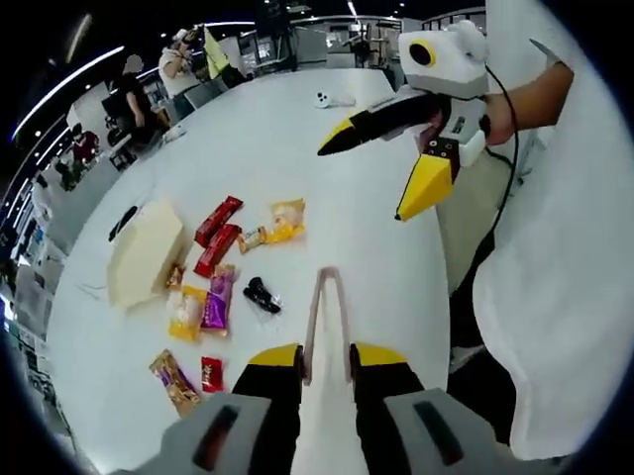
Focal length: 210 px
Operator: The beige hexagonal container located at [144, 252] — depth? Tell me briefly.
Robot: It's 283 mm away.
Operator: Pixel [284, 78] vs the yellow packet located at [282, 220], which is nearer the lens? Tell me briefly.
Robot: I'd say the yellow packet located at [282, 220].
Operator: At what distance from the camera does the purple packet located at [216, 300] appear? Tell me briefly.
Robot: Close to 212 mm.
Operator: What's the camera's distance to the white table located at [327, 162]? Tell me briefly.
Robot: The white table located at [327, 162] sits about 367 mm away.
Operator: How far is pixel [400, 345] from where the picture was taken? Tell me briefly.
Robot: I'd estimate 183 mm.
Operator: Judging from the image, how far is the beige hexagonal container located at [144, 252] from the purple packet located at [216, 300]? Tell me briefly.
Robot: My estimate is 226 mm.
